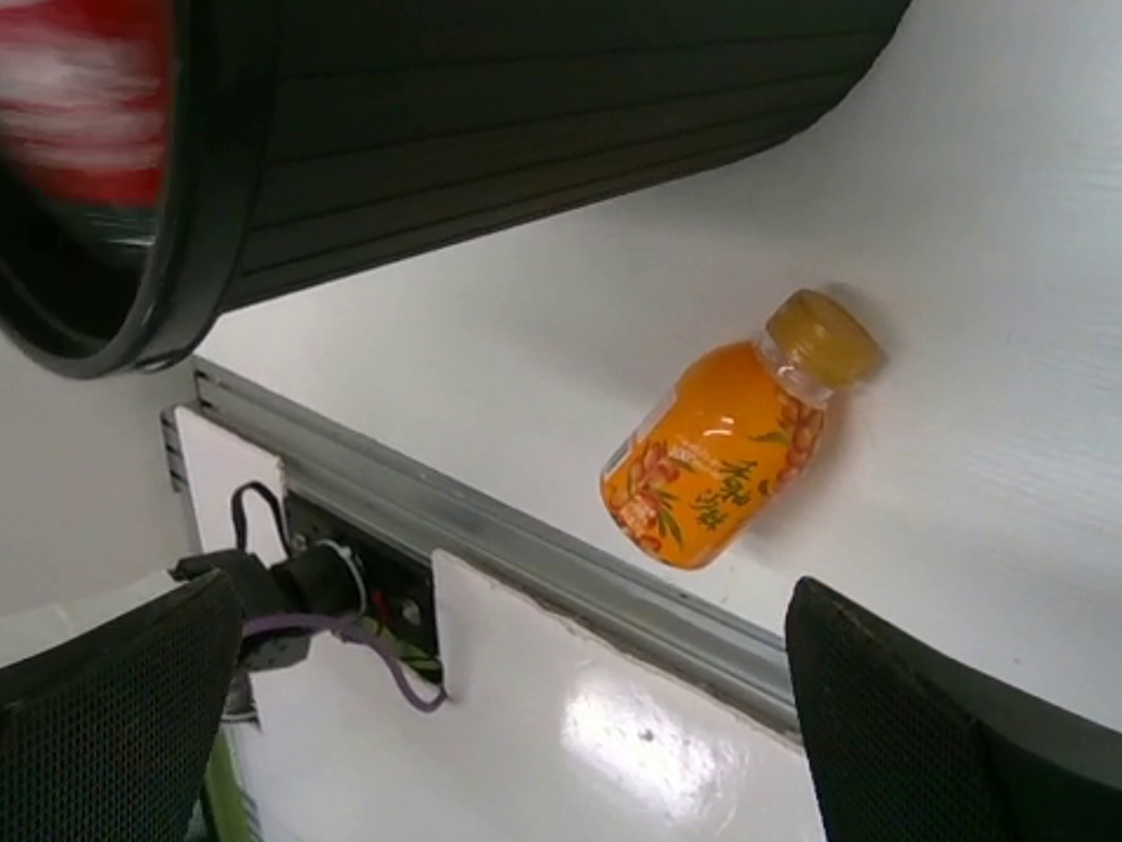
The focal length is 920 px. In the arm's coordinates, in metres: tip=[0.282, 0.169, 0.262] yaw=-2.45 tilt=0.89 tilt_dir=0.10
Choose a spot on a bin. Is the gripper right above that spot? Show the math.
Bin: pixel (551, 95)
Where the gripper would land: (1065, 317)
Gap right in the image ~ -0.063 m
Gap up in the image ~ 0.070 m
Image right, in the arm's axes = (cos(yaw), sin(yaw)) = (cos(-2.45), sin(-2.45)) = (-0.770, -0.638)
Image up, in the arm's axes = (-sin(yaw), cos(yaw)) = (0.638, -0.770)
Move = gap right * image right + gap up * image up = -0.063 * (-0.770, -0.638) + 0.070 * (0.638, -0.770) = (0.093, -0.014) m
New position = tip + move = (0.282, 0.169) + (0.093, -0.014) = (0.375, 0.155) m
Length of the move = sqrt(0.093**2 + (-0.014)**2) = 0.094 m
Lined up (within 0.02 m)? 0.094 >= 0.02, so no
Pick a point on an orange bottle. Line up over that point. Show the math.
Orange bottle: pixel (718, 443)
Where the gripper would land: (1065, 317)
Gap right in the image ~ -0.093 m
Gap up in the image ~ -0.057 m
Image right, in the arm's axes = (cos(yaw), sin(yaw)) = (cos(-2.45), sin(-2.45)) = (-0.770, -0.638)
Image up, in the arm's axes = (-sin(yaw), cos(yaw)) = (0.638, -0.770)
Move = gap right * image right + gap up * image up = -0.093 * (-0.770, -0.638) + (-0.057) * (0.638, -0.770) = (0.035, 0.103) m
New position = tip + move = (0.282, 0.169) + (0.035, 0.103) = (0.317, 0.272) m
Length of the move = sqrt(0.035**2 + 0.103**2) = 0.109 m
Lined up before the move (within 0.02 m)? 0.109 >= 0.02, so no
